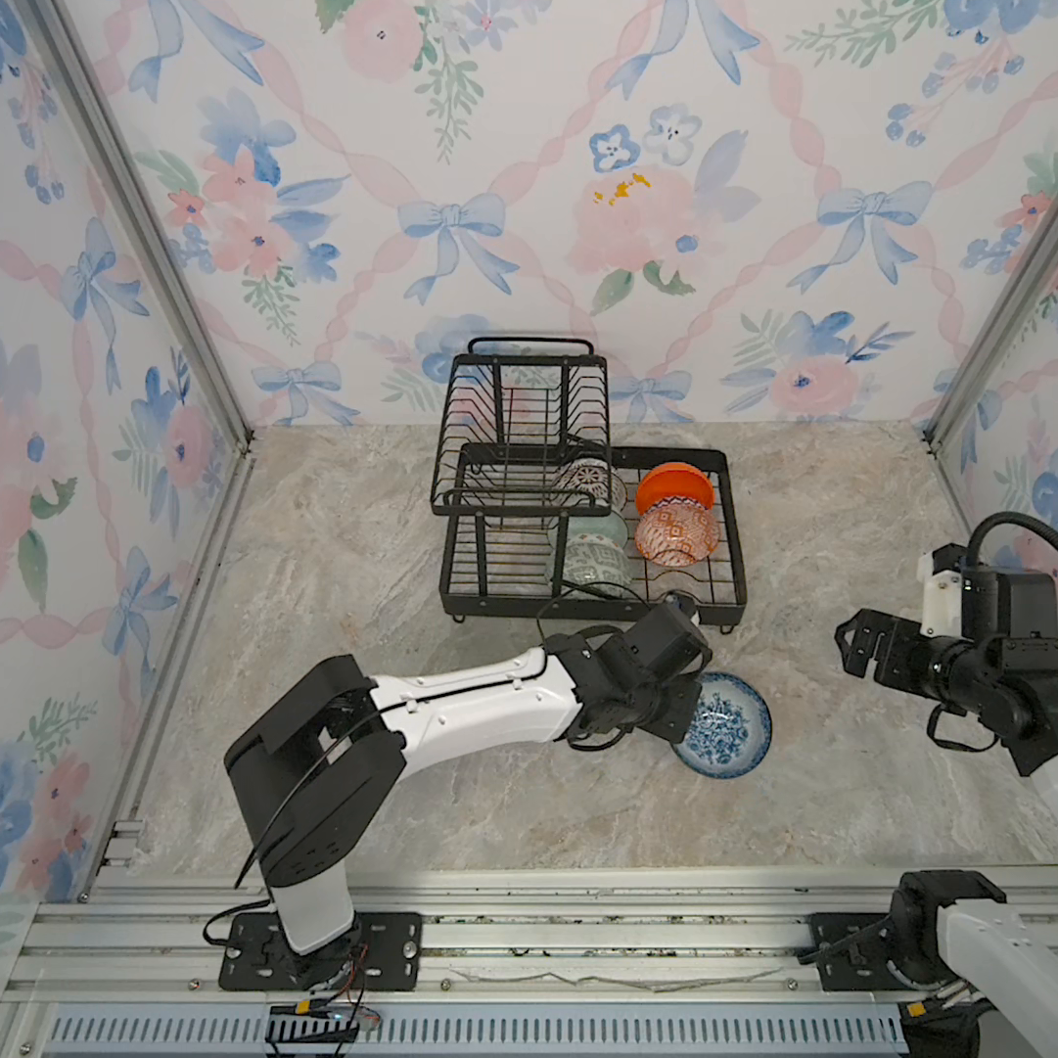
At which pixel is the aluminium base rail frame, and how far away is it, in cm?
(515, 962), 75.4 cm
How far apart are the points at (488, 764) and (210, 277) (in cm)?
77.2
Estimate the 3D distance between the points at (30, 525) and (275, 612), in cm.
32.8
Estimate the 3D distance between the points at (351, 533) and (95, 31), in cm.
66.7
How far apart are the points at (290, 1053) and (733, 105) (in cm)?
113.0
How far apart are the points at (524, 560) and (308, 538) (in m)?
0.325
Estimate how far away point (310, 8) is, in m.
0.796
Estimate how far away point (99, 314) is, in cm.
89.2
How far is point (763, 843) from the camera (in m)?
0.826
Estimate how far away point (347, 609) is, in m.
1.018
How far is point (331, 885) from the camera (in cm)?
57.7
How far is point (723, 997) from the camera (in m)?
0.737
